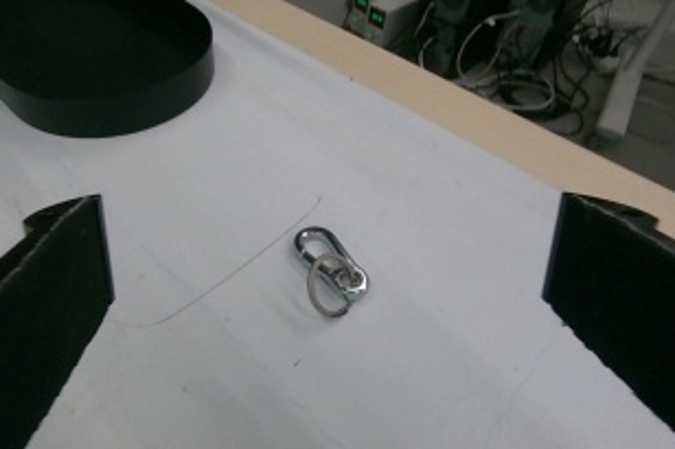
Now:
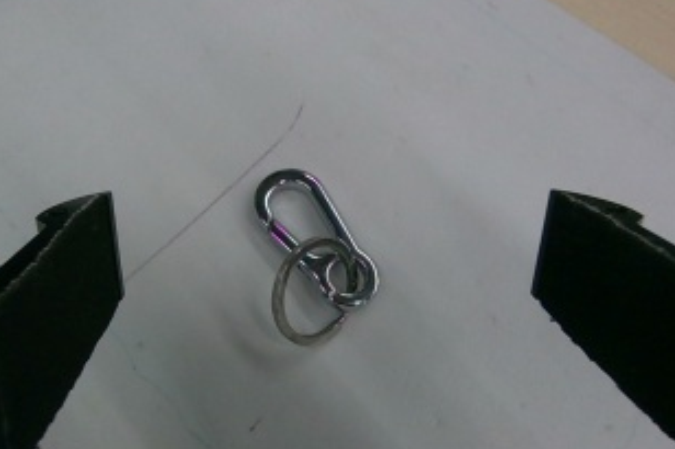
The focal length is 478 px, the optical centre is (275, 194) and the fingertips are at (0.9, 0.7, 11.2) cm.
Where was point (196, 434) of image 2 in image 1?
[263, 368]
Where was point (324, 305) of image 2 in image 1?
[336, 298]
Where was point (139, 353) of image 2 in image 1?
[227, 323]
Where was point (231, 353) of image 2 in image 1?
[282, 324]
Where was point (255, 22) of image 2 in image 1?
[290, 153]
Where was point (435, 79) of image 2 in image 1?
[400, 183]
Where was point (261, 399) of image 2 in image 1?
[301, 348]
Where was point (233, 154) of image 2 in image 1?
[280, 220]
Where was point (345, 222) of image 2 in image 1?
[348, 253]
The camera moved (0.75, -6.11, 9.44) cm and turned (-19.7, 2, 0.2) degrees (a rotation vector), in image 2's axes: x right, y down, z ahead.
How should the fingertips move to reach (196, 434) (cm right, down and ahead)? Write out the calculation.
Same point in image 1: (263, 368)
Lens distortion: small
Without the rotation = (263, 368) rotated by (19.7, -2, -0.2) degrees = (248, 197)
Disparity in y = 197 - 434 = -237 px
Pixels from centre = 197 - 194 = 3 px
Depth = (focal length * move down - pixels from centre * move ahead) / disparity = (478 * (-6.11) - 3 * 9.44) / (-237) = (-2920.58 - 28.32) / (-237) = -2948.9 / (-237) = 12.4 cm
Right of the camera = (x - centre x) * depth / focal length = (196 - 275) * 12.4 / 478 = -2.0 cm
Down from the camera = (y - centre y) * depth / focal length = (434 - 194) * 12.4 / 478 = 6.2 cm
From the fingertips = (right, down, depth) - fingertips = (-2.0, 6.2, 12.4) - (0.9, 0.7, 11.2) = (-2.9, 5.5, 1.2) cm
Would closing now pinch that exact spot? no
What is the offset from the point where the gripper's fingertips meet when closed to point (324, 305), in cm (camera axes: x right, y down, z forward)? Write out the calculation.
Same point in image 1: (336, 298)
Lens distortion: small
Without the rotation = (336, 298) rotated by (19.7, -2, -0.2) degrees = (318, 131)
Disparity in y = 131 - 305 = -174 px
Pixels from centre = 131 - 194 = -63 px
Depth = (focal length * move down - pixels from centre * move ahead) / disparity = (478 * (-6.11) - (-63) * 9.44) / (-174) = (-2920.58 - (-594.72)) / (-174) = -2325.86 / (-174) = 13.4 cm
Right of the camera = (x - centre x) * depth / focal length = (324 - 275) * 13.4 / 478 = 1.4 cm
Down from the camera = (y - centre y) * depth / focal length = (305 - 194) * 13.4 / 478 = 3.1 cm
From the fingertips = (right, down, depth) - fingertips = (1.4, 3.1, 13.4) - (0.9, 0.7, 11.2) = (0.5, 2.4, 2.2) cm
Would closing now pinch that exact spot? no
